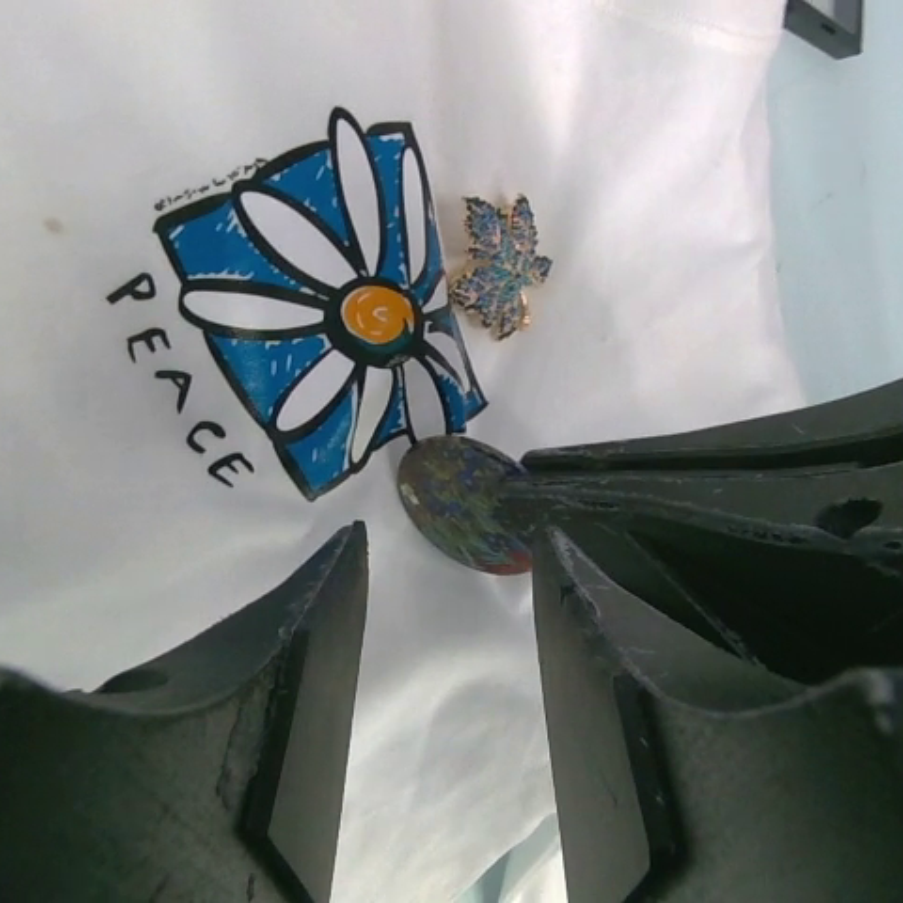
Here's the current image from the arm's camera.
From the wrist camera view, is the glittery maple-leaf pin at pixel <501, 264> on the gripper's left side? no
How close are the fingertips to the round dark brooch at pixel <461, 503>, distance-wise, in inches? Digits only. 1
Looking down the gripper's axis, how far ahead of the tips is the glittery maple-leaf pin at pixel <501, 264>, in inches? Digits only. 3
